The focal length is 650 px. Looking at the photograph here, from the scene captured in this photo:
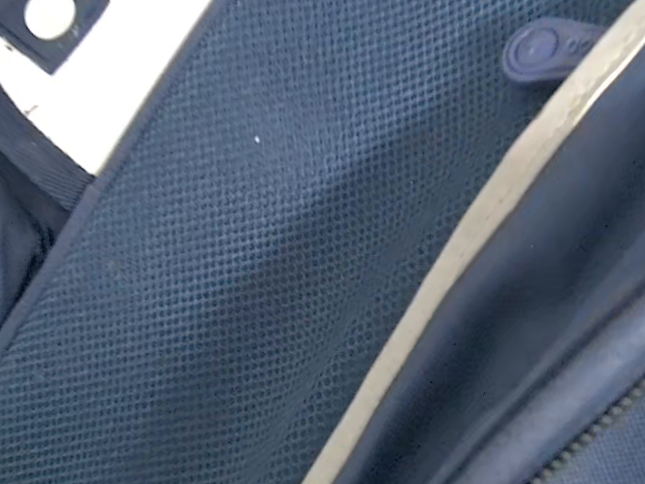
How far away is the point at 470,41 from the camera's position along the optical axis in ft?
0.490

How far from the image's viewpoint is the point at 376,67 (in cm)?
15.6

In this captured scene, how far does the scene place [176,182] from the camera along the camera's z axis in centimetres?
16.1

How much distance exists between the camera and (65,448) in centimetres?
15.4

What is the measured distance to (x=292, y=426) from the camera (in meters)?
0.139

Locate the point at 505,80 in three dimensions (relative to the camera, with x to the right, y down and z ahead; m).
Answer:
(0.038, -0.030, 0.141)

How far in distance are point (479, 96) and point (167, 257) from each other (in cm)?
7.8

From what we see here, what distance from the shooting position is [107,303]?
0.159m

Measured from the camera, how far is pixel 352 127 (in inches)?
6.06

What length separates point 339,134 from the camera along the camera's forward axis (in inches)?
6.05

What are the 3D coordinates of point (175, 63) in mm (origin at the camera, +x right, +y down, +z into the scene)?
(-36, -39, 169)

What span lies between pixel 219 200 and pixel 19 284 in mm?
62

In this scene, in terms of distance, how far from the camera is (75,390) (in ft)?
0.513

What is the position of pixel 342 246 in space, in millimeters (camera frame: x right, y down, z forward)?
(5, 2, 146)
